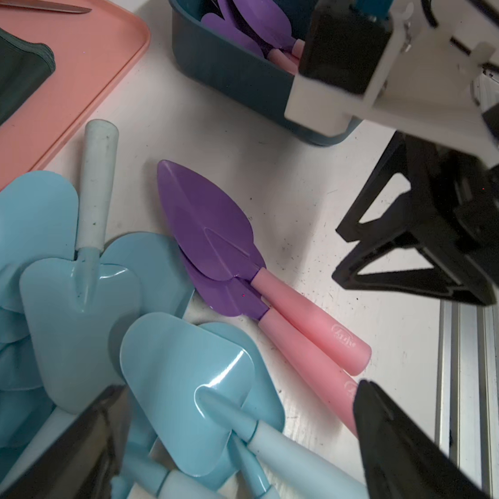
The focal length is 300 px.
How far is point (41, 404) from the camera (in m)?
0.166
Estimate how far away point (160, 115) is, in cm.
30.2
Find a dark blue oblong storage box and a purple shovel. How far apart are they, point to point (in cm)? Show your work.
Dark blue oblong storage box: at (217, 61), depth ≈ 29.9 cm
Purple shovel: at (210, 227), depth ≈ 23.9 cm
Gap in the image plane ≈ 15.3 cm
Depth gap = 29.9 − 23.9 = 6.0 cm
Straight-line distance = √(gap in the image plane² + depth gap²) = √(15.3² + 6.0²) = 16.4 cm
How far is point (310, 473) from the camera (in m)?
0.180
